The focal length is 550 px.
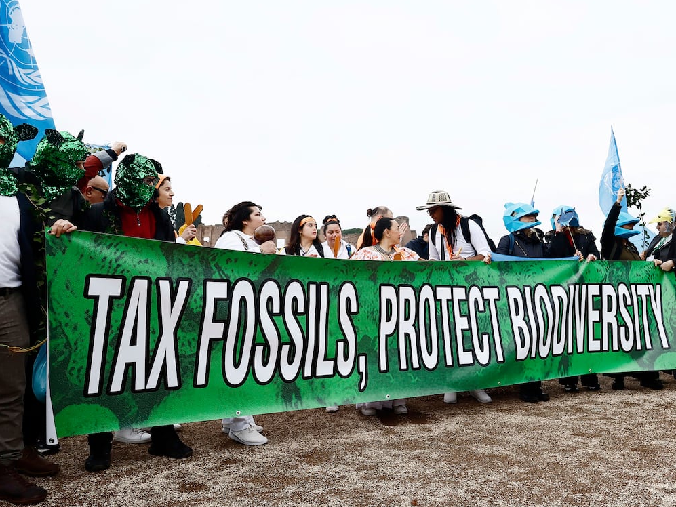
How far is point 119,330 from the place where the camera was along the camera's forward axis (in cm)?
369

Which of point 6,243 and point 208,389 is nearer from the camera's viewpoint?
point 6,243

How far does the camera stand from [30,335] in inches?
136

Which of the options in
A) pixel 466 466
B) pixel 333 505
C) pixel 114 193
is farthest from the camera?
pixel 114 193

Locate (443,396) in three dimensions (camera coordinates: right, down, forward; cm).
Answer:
(118, 158, 606)

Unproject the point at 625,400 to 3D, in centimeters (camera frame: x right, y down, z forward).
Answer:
(295, 152, 544)

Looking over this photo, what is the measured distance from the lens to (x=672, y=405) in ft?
16.8

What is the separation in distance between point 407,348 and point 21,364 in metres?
2.87

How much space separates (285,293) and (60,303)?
4.96ft

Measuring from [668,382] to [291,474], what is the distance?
529 cm

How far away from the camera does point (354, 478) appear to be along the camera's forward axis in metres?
3.36

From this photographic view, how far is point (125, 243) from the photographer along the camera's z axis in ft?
12.5

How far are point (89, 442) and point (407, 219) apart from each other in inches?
1291

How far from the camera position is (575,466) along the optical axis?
3.37m

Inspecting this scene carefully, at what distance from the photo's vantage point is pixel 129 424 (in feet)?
12.0

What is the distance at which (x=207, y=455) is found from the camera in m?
4.05

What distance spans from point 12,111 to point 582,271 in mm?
5700

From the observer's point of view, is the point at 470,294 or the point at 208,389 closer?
the point at 208,389

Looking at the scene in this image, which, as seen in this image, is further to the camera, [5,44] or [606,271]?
[606,271]

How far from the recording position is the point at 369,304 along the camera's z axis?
4.75 m

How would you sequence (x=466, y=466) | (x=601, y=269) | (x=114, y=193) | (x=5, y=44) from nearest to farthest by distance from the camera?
1. (x=466, y=466)
2. (x=114, y=193)
3. (x=5, y=44)
4. (x=601, y=269)

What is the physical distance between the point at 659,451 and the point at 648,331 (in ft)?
9.36

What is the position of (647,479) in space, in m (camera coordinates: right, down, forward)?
(1.80, 1.32, 3.08)
